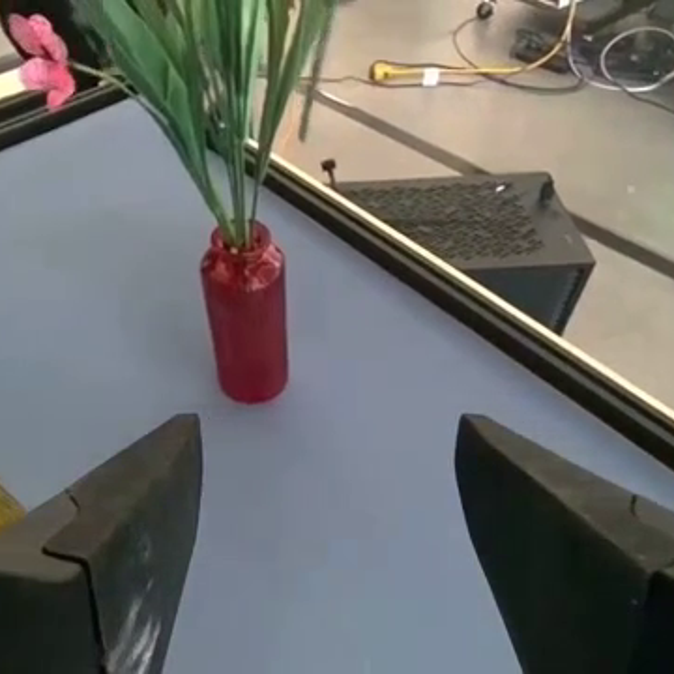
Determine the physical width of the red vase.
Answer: 4.8 cm or so.
